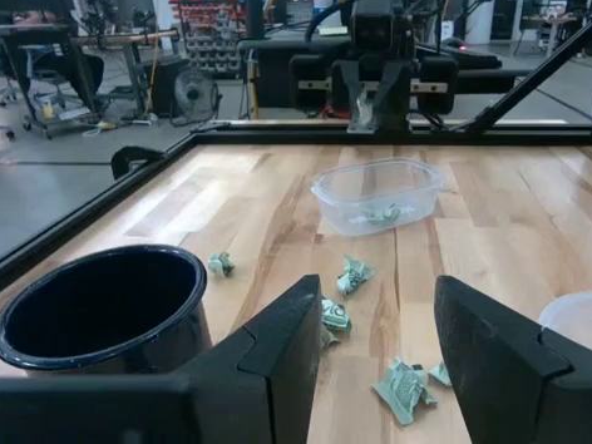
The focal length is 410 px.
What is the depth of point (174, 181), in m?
0.631
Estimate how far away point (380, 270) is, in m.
0.420
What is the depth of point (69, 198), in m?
2.430
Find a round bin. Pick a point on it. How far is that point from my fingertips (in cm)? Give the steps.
Where the fingertips would meet: pixel (380, 293), depth ≈ 11.0 cm
Round bin: pixel (105, 317), depth ≈ 27.0 cm
Ahead = object depth - fingertip depth = 27.0 - 11.0 = 16.0 cm
Right of the fingertips ≈ -16.8 cm
Down from the fingertips ≈ 4.5 cm
Straight-line distance = √(ahead² + right² + down²) = √(16.0² + (-16.8)² + 4.5²) = 23.6 cm
